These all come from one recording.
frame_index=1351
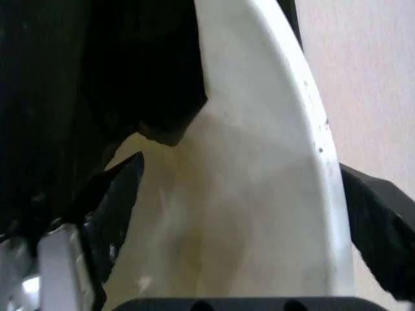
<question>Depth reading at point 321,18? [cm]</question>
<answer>33.4 cm</answer>
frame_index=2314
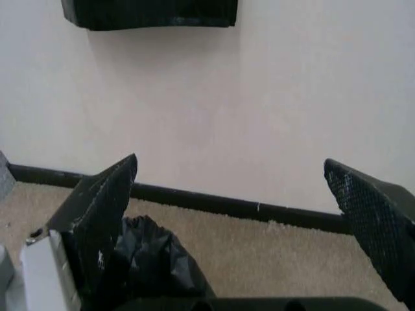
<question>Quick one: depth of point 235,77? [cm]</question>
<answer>38.7 cm</answer>
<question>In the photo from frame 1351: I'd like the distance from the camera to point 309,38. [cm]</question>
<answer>35.8 cm</answer>
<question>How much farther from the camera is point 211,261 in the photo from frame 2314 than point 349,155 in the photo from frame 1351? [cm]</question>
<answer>24.6 cm</answer>
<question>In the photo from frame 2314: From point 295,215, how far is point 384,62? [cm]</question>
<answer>33.7 cm</answer>
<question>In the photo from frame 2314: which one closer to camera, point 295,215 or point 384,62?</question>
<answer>Point 384,62</answer>
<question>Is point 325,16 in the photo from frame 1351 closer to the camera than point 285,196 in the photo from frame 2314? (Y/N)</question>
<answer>Y</answer>
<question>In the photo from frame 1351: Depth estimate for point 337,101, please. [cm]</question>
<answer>31.4 cm</answer>
